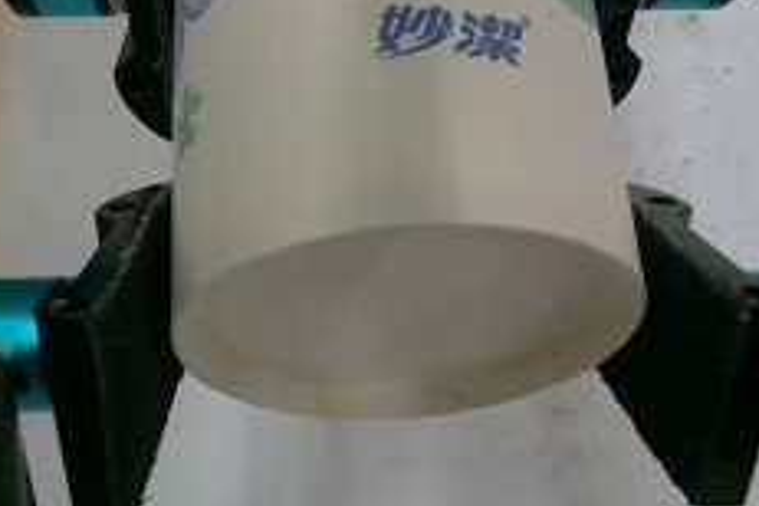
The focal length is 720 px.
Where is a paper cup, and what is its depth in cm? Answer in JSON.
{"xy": [409, 280], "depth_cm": 7.2}
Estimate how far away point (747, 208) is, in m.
0.204
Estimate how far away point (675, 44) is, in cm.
22.1
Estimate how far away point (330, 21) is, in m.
0.067
